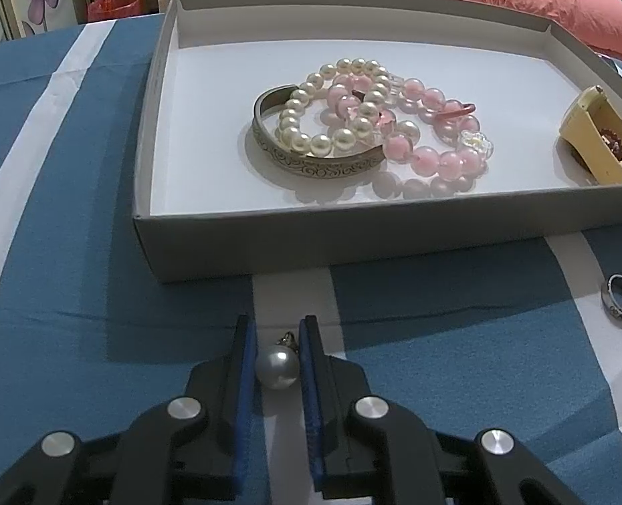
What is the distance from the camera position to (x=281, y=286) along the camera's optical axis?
0.463 ft

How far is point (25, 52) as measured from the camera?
24.3cm

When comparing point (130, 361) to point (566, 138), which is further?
point (566, 138)

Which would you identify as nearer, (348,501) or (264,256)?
(348,501)

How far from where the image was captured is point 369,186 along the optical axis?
0.171 metres

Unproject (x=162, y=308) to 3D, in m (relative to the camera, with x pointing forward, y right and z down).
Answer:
(0.132, -0.050, 0.019)

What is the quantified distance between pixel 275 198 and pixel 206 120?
63mm

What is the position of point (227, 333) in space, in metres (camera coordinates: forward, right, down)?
(0.129, -0.026, 0.026)

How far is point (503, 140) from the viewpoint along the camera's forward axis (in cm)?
20.5

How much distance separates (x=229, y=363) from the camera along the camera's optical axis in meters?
0.098

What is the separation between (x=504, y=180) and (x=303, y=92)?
10.9 cm

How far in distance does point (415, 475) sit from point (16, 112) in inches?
10.50

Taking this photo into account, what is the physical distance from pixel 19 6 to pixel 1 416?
1.544 metres

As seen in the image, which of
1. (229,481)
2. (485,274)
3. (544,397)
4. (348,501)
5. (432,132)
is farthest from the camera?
(432,132)

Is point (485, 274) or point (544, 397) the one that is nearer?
point (544, 397)

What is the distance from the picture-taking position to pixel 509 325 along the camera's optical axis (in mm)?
139

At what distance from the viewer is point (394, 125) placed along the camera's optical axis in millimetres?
175

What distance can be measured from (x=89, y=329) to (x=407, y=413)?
4.11 inches

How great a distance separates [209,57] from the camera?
230mm

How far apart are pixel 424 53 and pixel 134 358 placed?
0.261m

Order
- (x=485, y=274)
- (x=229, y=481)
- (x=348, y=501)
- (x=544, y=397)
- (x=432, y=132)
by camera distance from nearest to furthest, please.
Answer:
(x=229, y=481), (x=348, y=501), (x=544, y=397), (x=485, y=274), (x=432, y=132)

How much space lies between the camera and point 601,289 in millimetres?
152

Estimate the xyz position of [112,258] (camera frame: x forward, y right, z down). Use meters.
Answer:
(0.141, -0.074, 0.003)
